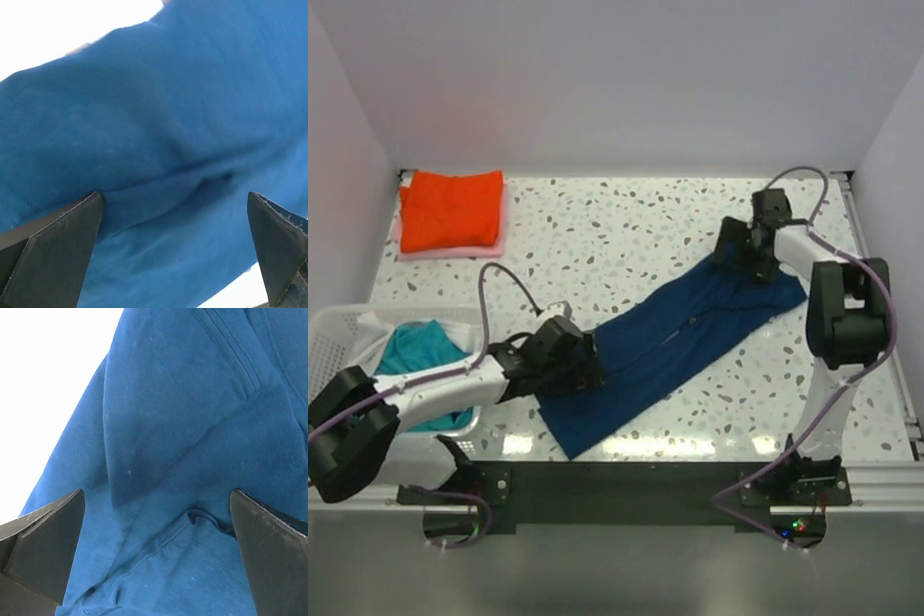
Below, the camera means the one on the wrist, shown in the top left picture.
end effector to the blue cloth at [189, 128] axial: 2.9 cm
